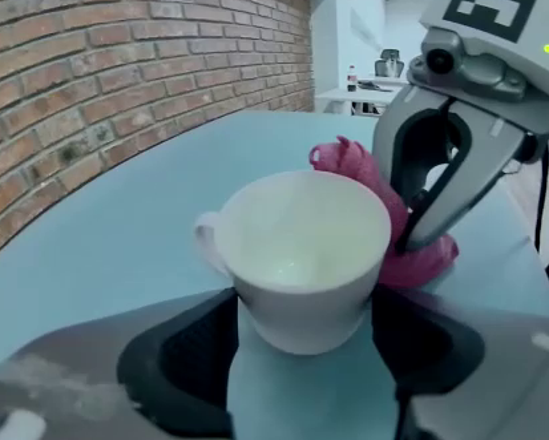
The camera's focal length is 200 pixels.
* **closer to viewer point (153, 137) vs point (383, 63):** Point (153, 137)
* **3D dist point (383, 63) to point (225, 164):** 2874 millimeters
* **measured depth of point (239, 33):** 578 millimeters
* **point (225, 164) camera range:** 363 millimeters
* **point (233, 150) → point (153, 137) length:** 286 millimeters
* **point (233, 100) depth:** 694 millimeters
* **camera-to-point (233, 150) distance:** 408 millimeters
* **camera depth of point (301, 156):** 347 millimeters
